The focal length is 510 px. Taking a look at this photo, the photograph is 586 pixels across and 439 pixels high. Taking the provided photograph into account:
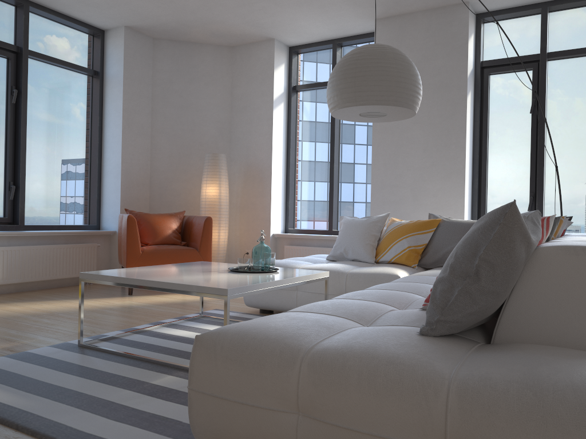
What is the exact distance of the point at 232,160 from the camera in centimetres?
654

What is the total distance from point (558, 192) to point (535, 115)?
804 millimetres

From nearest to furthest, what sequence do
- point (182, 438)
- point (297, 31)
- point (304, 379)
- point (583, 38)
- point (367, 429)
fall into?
point (367, 429) → point (304, 379) → point (182, 438) → point (583, 38) → point (297, 31)

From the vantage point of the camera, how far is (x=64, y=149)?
580 centimetres

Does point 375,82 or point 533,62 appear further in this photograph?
point 533,62

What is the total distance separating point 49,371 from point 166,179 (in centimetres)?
409

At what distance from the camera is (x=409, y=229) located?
4149 mm

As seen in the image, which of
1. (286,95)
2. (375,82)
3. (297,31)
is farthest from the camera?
(286,95)

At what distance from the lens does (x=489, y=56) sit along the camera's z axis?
213 inches

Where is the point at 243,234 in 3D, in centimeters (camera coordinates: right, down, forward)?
(-63, 19, 644)

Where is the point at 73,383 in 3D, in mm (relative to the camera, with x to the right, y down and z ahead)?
(-1003, 749, 2319)

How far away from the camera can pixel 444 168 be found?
204 inches

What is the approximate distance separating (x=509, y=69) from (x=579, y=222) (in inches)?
67.0

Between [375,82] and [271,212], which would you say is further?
[271,212]

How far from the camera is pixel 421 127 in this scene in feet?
17.4

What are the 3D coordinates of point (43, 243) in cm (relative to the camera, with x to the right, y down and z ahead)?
(-259, 25, 526)

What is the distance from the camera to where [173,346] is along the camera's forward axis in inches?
119

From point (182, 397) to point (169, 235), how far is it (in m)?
3.39

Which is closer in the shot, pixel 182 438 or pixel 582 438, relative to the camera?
pixel 582 438

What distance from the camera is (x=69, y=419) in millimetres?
1906

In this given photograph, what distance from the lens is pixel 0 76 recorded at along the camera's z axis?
5.16m

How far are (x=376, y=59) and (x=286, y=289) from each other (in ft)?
6.11

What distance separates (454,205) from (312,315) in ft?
11.9
